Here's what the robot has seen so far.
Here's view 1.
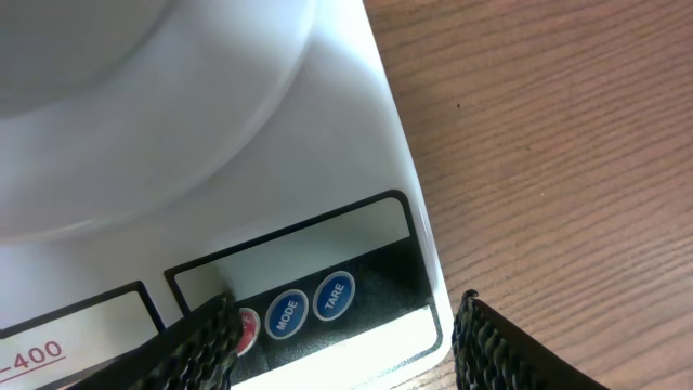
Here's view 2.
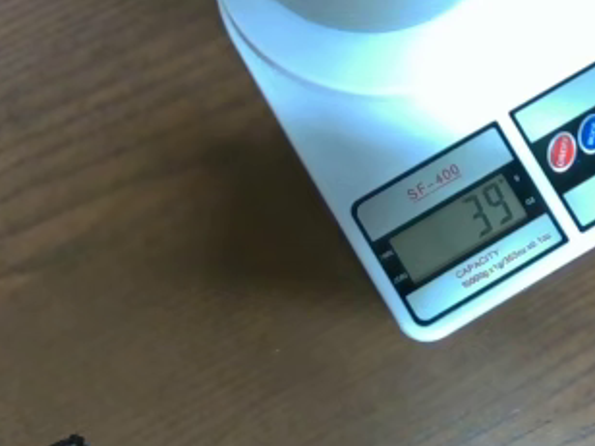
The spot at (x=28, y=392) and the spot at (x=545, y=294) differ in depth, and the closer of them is the spot at (x=545, y=294).
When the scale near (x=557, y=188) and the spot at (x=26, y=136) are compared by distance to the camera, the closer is the scale near (x=557, y=188).
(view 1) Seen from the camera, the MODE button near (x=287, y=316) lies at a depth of 0.098 m.
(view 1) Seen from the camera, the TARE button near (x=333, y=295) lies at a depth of 0.101 m.
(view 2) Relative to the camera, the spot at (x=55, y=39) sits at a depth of 0.316 m.
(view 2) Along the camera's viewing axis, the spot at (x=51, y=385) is 0.277 m out.
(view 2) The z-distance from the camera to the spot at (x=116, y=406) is 0.268 m.
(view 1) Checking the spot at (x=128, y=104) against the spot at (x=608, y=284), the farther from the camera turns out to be the spot at (x=608, y=284).
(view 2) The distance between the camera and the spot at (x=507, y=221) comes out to 0.234 m.
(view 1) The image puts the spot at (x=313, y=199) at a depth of 0.095 m.
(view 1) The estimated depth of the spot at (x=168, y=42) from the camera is 0.071 m.
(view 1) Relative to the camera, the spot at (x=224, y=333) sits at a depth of 0.092 m.
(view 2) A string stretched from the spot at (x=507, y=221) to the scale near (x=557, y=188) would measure 0.024 m.
